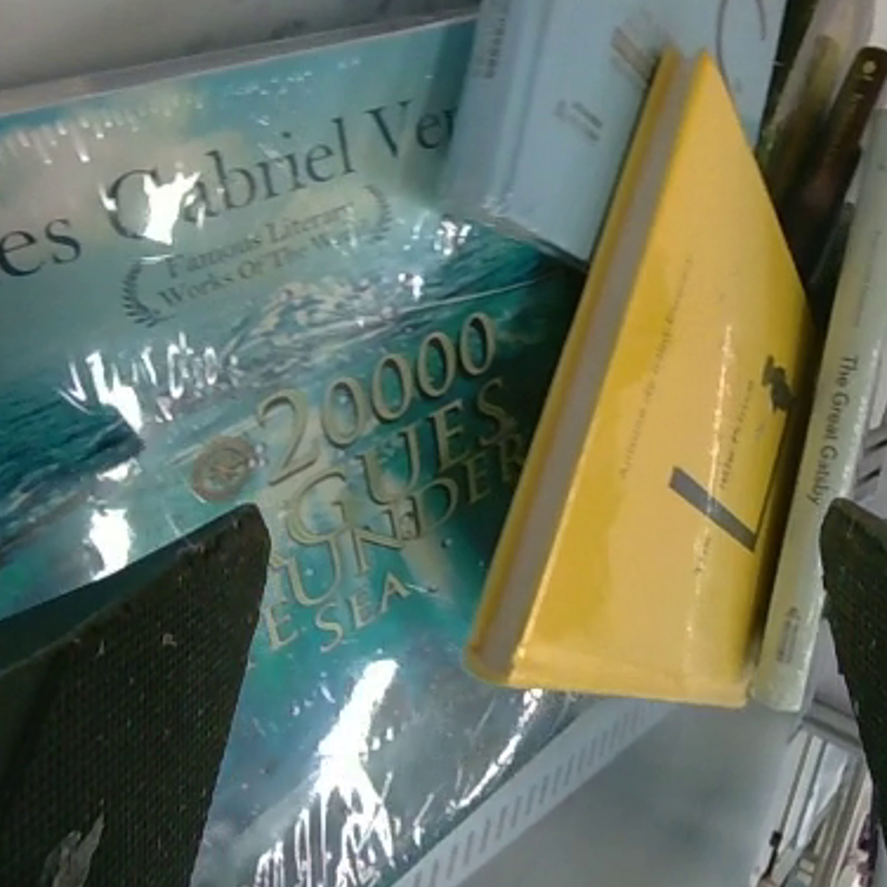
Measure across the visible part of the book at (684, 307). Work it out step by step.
True span ≈ 15.1 cm
Edge pixels: (602, 692), (729, 99)
Apparent span = √((729 - 602)² + (692 - 99)²) = 606 px
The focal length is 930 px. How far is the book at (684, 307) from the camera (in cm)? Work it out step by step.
Distance = focal length × true span / apparent span = 930 × 15.1 / 606 = 23.2 cm
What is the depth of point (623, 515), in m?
0.217
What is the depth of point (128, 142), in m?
0.139
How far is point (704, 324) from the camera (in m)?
0.242
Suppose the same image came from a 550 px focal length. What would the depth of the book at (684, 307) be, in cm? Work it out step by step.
Distance = focal length × true span / apparent span = 550 × 15.1 / 606 = 13.7 cm
